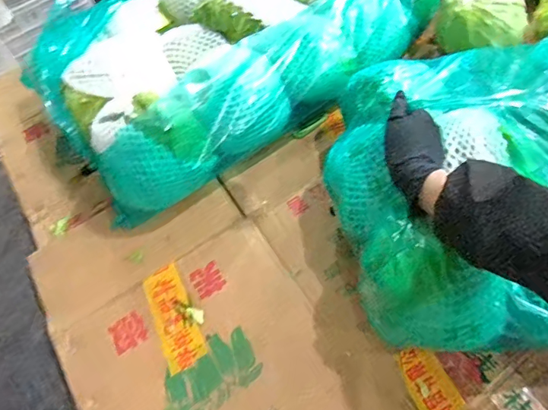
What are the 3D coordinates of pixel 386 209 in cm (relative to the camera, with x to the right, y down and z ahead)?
(13.1, 0.4, 51.9)

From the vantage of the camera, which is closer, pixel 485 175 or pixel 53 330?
pixel 485 175

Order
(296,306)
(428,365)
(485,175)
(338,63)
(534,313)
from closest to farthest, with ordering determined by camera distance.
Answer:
1. (485,175)
2. (534,313)
3. (428,365)
4. (296,306)
5. (338,63)

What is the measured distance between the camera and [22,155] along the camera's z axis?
0.848 m

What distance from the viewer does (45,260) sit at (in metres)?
0.711

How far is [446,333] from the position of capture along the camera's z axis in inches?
18.02

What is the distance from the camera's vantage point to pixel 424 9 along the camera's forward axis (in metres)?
0.769

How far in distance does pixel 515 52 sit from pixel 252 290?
500 millimetres

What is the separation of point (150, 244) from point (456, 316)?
434 millimetres

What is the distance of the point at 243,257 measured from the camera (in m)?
0.662

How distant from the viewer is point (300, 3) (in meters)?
0.762

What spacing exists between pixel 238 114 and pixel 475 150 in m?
0.334

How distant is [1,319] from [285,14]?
0.629 m

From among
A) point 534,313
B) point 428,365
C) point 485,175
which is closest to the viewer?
point 485,175

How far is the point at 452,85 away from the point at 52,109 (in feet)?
1.863

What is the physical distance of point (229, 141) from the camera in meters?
0.671

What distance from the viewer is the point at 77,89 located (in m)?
0.675

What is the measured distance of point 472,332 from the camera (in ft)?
1.478

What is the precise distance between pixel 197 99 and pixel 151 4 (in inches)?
12.44

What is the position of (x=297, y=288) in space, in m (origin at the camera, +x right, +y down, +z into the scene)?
(0.035, 0.111, 0.633)

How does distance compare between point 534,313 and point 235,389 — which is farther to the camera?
point 235,389

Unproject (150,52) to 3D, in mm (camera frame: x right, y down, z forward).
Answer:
(-193, -245, 730)
